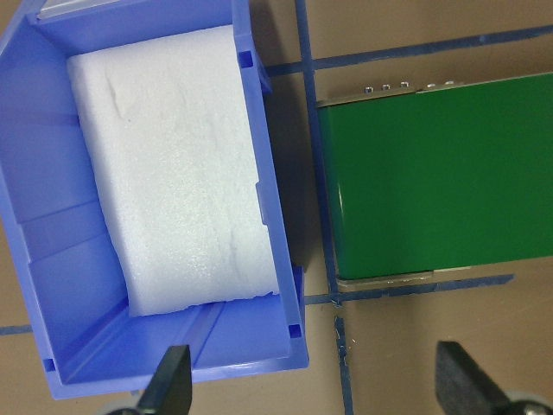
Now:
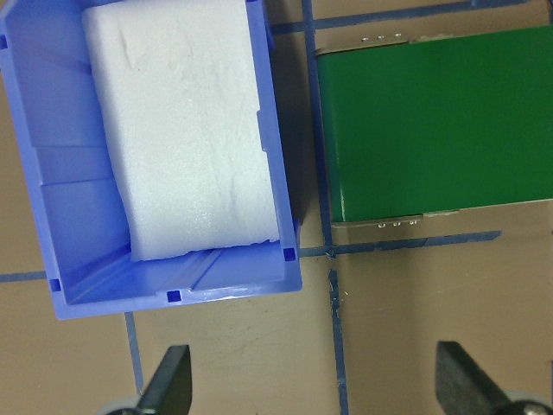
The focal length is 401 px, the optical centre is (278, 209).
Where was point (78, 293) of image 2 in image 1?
[74, 368]
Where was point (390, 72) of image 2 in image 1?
[396, 124]
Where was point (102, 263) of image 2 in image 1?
[98, 327]
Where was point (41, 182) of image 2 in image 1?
[29, 260]
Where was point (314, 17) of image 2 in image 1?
[314, 57]
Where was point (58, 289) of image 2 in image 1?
[52, 368]
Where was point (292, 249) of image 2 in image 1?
[297, 325]
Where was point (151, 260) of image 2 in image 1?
[150, 315]
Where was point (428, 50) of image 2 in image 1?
[436, 100]
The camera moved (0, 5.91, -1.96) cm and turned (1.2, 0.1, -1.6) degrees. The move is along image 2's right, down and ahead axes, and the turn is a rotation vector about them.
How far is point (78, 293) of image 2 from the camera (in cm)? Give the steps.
In image 1: (74, 368)
Lens distortion: small
With the camera's turn undone = (74, 368) rotated by (-1.2, -0.1, 1.6) degrees = (67, 372)
Disparity in y = 372 - 293 = 79 px
Pixels from centre = 372 - 209 = 163 px
Depth = (focal length × move down - pixels from centre × move ahead) / disparity = (401 × 5.91 - 163 × (-1.96)) / 79 = (2369.91 - (-319.48)) / 79 = 2689.39 / 79 = 34.0 cm
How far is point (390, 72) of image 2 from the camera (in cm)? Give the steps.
In image 1: (396, 124)
Lens distortion: small
With the camera's turn undone = (396, 124) rotated by (-1.2, -0.1, 1.6) degrees = (397, 136)
Disparity in y = 136 - 72 = 64 px
Pixels from centre = 136 - 209 = -73 px
Depth = (focal length × move down - pixels from centre × move ahead) / disparity = (401 × 5.91 - (-73) × (-1.96)) / 64 = (2369.91 - 143.08) / 64 = 2226.83 / 64 = 34.8 cm
